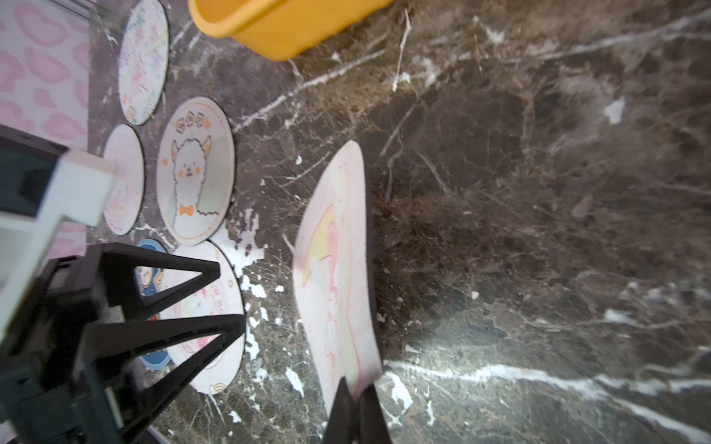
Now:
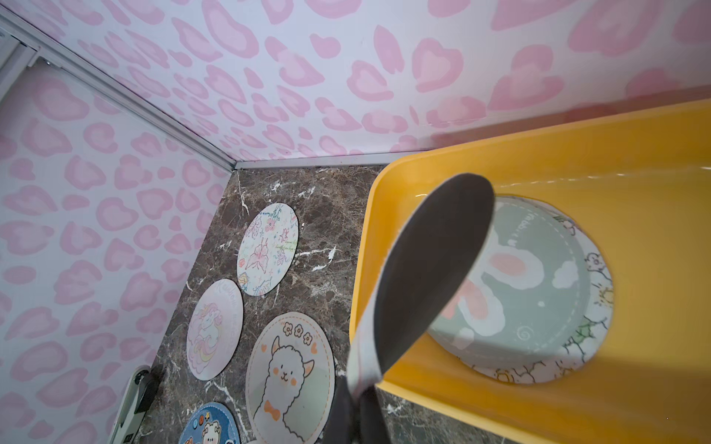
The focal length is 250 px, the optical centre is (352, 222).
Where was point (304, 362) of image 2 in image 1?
[202, 144]
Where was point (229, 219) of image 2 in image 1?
[102, 67]
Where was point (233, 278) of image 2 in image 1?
[123, 120]
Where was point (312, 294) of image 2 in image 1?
[195, 73]
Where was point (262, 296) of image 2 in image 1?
[152, 116]
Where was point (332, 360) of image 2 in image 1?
[226, 121]
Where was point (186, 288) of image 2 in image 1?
hidden
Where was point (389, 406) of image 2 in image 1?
[285, 120]
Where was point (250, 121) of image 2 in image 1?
out of view
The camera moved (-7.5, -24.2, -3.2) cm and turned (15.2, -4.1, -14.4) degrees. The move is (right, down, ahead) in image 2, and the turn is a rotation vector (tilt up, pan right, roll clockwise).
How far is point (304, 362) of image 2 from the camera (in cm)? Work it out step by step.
Same point in image 1: (202, 144)
Lens distortion: small, but non-square pixels can throw off triangulation
Estimated depth: about 37.5 cm
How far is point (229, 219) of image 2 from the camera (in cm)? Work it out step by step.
Same point in image 1: (102, 67)
Lens distortion: small, but non-square pixels can throw off triangulation
Estimated depth: about 62.0 cm
